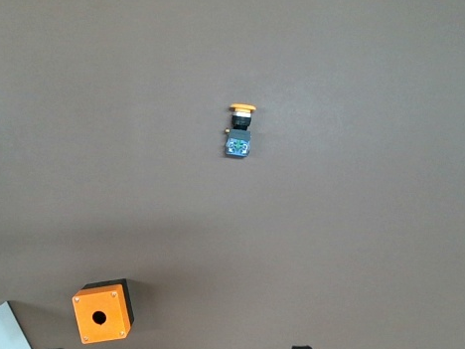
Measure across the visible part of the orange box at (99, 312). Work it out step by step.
Real span ≈ 8.4 cm
Edge pixels: (75, 317), (130, 306)
Apparent span = √((130 − 75)² + (317 − 306)²) = 56 px
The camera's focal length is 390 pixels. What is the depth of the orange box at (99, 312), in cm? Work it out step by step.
Depth = focal length × real span ÷ apparent span = 390 × 8.4 ÷ 56 = 58.5 cm
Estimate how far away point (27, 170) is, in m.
0.624
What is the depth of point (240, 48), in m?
0.587
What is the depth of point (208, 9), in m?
0.580
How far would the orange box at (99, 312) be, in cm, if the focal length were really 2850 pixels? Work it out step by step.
Depth = focal length × real span ÷ apparent span = 2850 × 8.4 ÷ 56 = 427.5 cm
